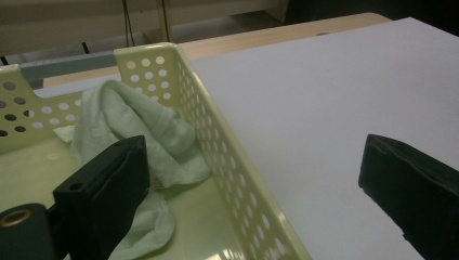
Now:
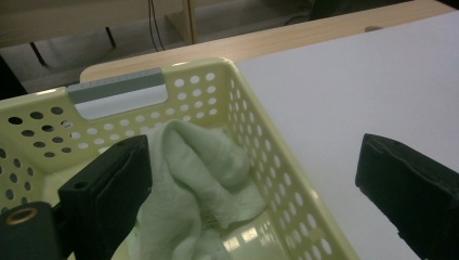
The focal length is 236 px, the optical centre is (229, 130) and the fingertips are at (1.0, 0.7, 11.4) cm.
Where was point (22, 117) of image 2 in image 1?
out of view
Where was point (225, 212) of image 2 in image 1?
[166, 171]
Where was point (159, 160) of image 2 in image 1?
[95, 109]
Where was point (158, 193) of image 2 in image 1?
[94, 138]
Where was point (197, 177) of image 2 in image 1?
[135, 131]
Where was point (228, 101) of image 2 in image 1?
[179, 84]
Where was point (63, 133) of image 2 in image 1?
[16, 111]
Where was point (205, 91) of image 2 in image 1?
[156, 74]
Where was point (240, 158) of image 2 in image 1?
[184, 127]
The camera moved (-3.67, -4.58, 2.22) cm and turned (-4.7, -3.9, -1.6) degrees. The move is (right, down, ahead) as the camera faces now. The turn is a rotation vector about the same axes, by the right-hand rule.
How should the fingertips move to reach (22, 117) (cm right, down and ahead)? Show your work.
Match in image 1: out of view, so can't triangulate
Estimated depth: about 18.9 cm
Right of the camera: about -16.8 cm
Down from the camera: about -1.0 cm
Offset = (right, down, depth) - fingertips = (-16.8, -1.0, 18.9) - (1.0, 0.7, 11.4) = (-17.8, -1.7, 7.5) cm
Between the fingers? no
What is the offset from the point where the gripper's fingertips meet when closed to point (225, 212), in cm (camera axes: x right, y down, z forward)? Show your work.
Match in image 1: (166, 171)
Lens distortion: small
Without the rotation = (166, 171) rotated by (4.7, 3.9, 1.6) degrees = (183, 149)
Parallax in y = 149 - 212 = -63 px
Pixels from centre = 149 - 130 = 19 px
Depth = (focal length * move down - pixels from centre * move ahead) / parallax = (236 * (-4.58) - 19 * 2.22) / (-63) = (-1080.88 - 42.18) / (-63) = -1123.06 / (-63) = 17.8 cm
Right of the camera = (x - centre x) * depth / focal length = (225 - 229) * 17.8 / 236 = -0.3 cm
Down from the camera = (y - centre y) * depth / focal length = (212 - 130) * 17.8 / 236 = 6.2 cm
Offset = (right, down, depth) - fingertips = (-0.3, 6.2, 17.8) - (1.0, 0.7, 11.4) = (-1.3, 5.5, 6.4) cm
Between the fingers? no
